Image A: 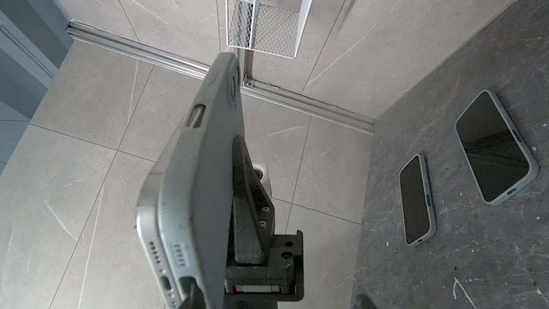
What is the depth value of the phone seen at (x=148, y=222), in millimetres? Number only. 91
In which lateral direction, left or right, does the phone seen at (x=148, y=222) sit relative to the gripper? left
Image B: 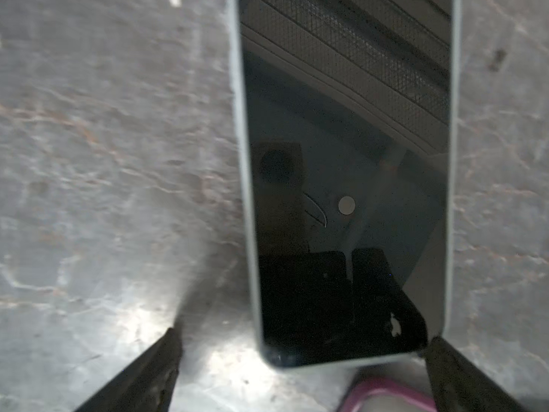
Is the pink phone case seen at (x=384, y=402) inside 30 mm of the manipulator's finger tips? No.
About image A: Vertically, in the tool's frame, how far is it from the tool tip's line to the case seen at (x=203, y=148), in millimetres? 33 up
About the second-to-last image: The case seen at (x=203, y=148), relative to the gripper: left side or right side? left
